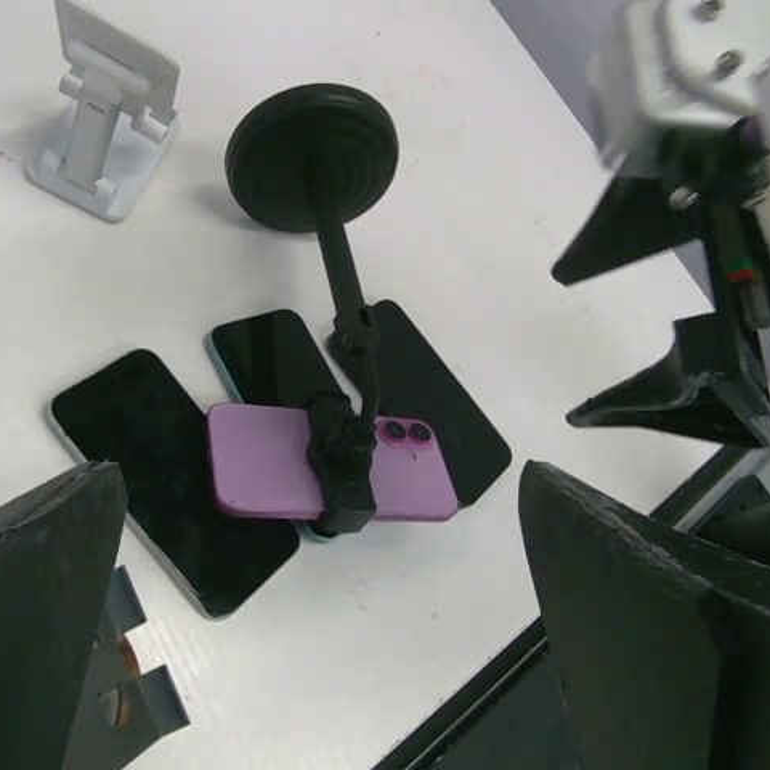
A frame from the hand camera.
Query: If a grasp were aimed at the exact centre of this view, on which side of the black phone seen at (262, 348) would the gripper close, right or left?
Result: right
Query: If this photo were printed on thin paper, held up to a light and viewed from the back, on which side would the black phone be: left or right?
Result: right
